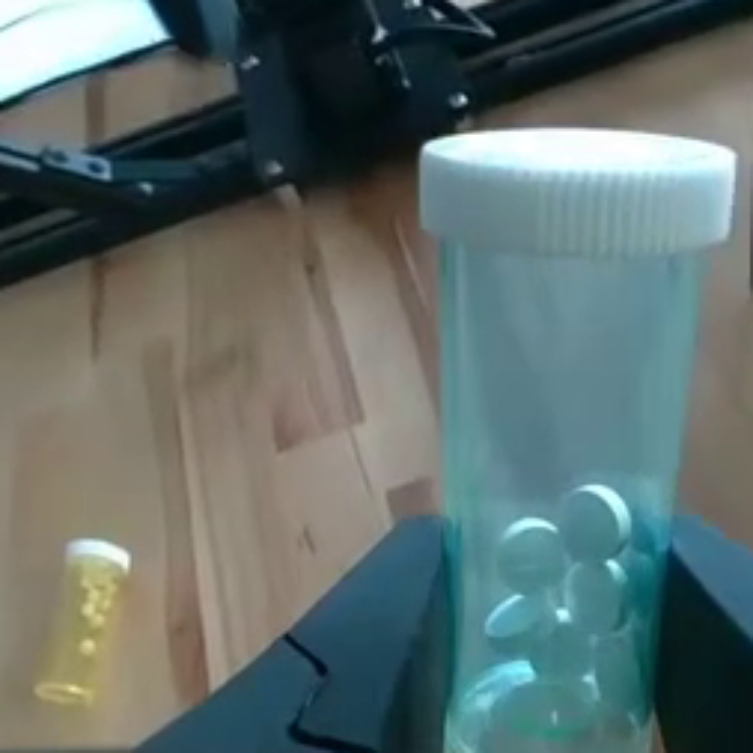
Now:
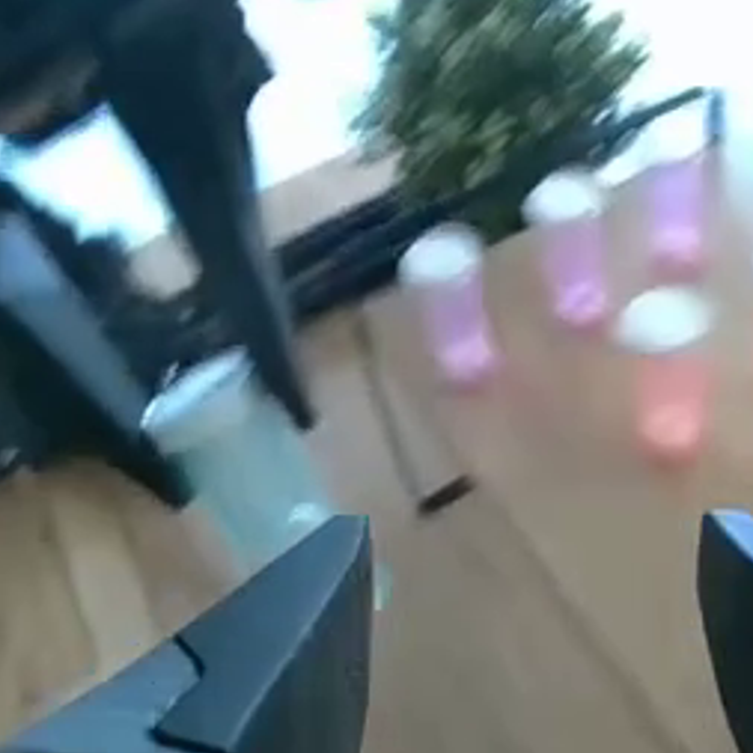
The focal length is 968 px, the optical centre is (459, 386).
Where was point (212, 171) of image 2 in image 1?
moved
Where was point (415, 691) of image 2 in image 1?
[736, 510]
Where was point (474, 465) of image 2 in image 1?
out of view
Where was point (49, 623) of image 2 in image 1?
[307, 359]
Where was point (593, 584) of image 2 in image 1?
out of view
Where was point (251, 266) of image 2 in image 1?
moved
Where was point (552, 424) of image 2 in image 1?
out of view
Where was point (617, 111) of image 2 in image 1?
out of view
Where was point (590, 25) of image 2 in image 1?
out of view
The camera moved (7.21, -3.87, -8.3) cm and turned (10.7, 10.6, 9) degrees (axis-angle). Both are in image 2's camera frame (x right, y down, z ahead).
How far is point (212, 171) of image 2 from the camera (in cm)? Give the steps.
Match in image 1: it moved, so can't triangulate
Depth ≈ 19.4 cm
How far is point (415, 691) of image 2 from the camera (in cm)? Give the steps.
Match in image 1: (736, 510)
Lens distortion: small
Without the rotation = (736, 510) rotated by (-10.7, -10.6, -9) degrees = (587, 660)
Disparity in x = 587 − 415 = 172 px
Pixels from centre = 587 − 459 = 128 px
Depth = (focal length × move right − pixels from centre × move ahead) / disparity = (968 × 7.21 − 128 × (-8.3)) / 172 = (6979.28 − (-1062.4)) / 172 = 8041.68 / 172 = 46.8 cm
